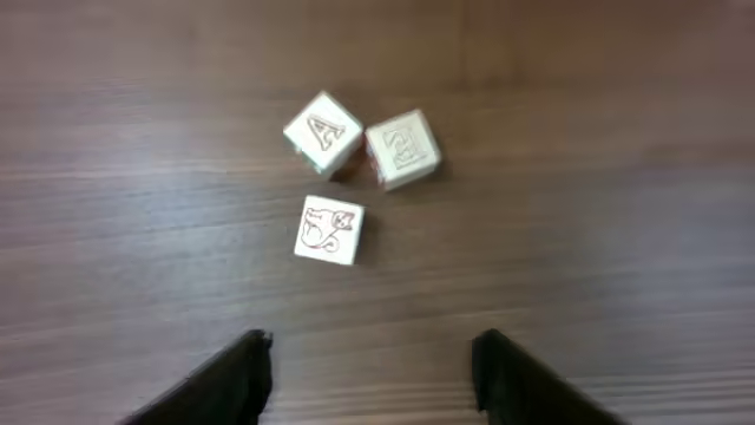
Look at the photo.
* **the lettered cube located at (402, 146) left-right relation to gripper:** right
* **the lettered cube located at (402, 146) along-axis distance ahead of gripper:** 4.6 inches
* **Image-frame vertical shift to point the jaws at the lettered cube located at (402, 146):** up
